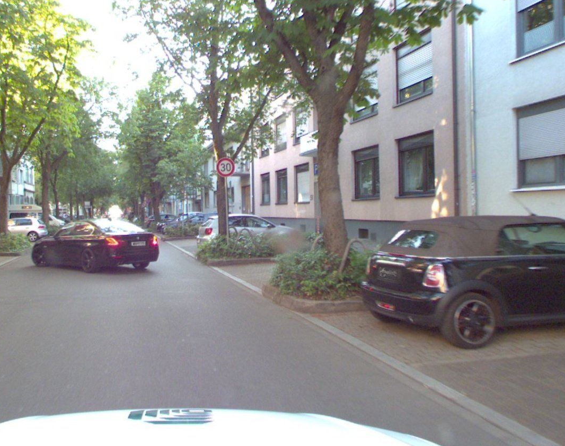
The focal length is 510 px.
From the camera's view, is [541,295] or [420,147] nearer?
[541,295]

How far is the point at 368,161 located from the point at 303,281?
45.0 ft

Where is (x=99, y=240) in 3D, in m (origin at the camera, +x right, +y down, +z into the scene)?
(-4.84, 0.44, 12.78)

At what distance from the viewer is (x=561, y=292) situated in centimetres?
677

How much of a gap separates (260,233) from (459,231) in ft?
41.9

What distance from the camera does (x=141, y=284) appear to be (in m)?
10.5

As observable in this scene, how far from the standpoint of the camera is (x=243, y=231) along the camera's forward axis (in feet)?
61.7

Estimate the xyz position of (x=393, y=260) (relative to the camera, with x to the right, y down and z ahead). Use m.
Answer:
(1.25, 0.46, 6.81)

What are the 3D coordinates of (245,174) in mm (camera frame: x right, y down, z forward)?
(-3002, -3462, 37441)

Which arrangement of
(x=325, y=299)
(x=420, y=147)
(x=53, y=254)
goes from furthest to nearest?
(x=420, y=147) → (x=53, y=254) → (x=325, y=299)

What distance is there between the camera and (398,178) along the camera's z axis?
1856 cm

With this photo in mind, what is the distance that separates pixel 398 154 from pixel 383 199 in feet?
5.53

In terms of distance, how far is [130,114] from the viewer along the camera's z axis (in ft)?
105

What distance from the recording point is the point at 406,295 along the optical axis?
21.3 ft

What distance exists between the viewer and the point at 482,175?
1471cm

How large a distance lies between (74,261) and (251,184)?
75.3 feet

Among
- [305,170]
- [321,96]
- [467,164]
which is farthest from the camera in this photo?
[305,170]

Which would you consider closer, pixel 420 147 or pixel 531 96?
pixel 531 96

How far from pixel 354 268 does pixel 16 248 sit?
50.3 feet

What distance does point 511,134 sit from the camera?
1373cm

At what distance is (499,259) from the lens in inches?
255

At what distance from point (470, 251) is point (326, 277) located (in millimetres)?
2462

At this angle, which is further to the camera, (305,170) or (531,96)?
(305,170)
